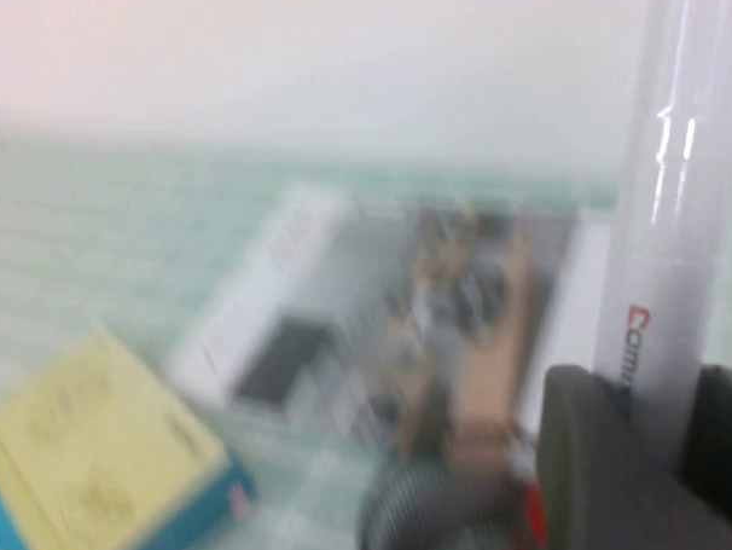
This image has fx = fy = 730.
How far back from the lens is the point at (592, 451) (centimeters)?
7.6 cm
Need to know the nearer one: the point at (297, 525) or the point at (371, 85).
the point at (297, 525)
How far back from the lens is the point at (722, 389) (centimeters)?
10.2 cm
I need to know if the point at (189, 200) is closer than 35 cm to the camera. Yes or no?
no
Where along the depth axis is the point at (507, 142), counting from the camera (centimeters)?
58.3 cm
What is the true 3D distance from the point at (592, 451) to the point at (371, 85) (centimeters)?
55.2 cm
Looking at this photo, what's the depth of the point at (108, 488) (centimeters)?
41.9 cm
